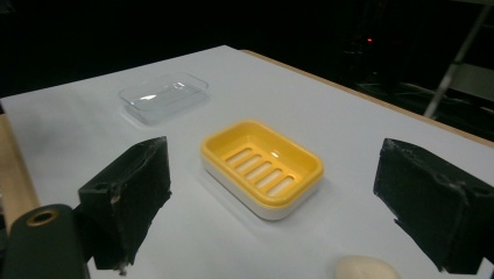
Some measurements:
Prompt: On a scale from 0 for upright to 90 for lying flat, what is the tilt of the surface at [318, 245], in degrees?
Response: 90°.

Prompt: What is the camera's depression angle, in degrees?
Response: 37°.

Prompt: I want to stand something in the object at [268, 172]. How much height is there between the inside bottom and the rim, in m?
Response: 0.027 m.

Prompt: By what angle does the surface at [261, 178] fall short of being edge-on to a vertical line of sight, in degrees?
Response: 88°.

